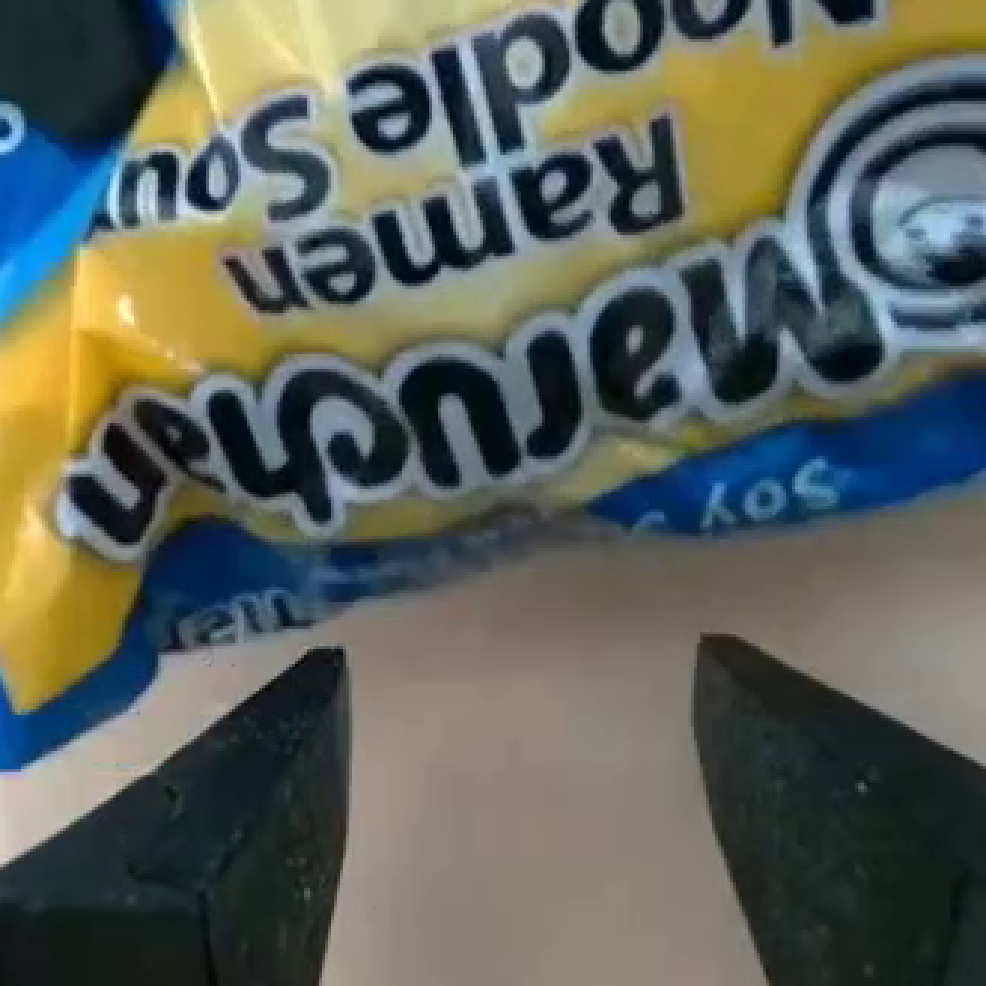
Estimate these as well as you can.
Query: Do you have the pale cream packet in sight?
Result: No
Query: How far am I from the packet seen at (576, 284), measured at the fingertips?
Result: Around 5.0 centimeters
